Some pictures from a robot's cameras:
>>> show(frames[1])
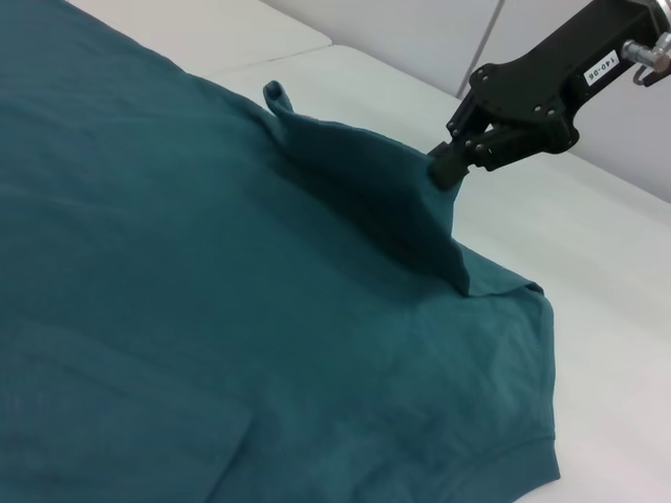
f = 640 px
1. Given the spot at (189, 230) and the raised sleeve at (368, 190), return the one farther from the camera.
the raised sleeve at (368, 190)
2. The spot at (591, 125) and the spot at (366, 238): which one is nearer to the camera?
the spot at (366, 238)
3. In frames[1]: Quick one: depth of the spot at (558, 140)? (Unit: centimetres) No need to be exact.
about 40 cm
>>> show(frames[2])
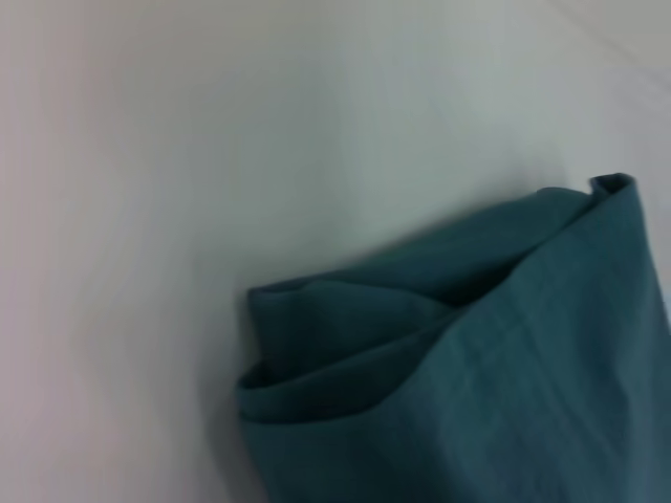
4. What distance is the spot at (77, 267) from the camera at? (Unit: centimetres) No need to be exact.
about 18 cm
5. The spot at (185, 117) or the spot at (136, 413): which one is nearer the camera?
the spot at (136, 413)
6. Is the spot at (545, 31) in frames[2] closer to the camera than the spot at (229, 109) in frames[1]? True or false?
true
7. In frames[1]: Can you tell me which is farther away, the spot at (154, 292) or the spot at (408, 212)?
the spot at (408, 212)
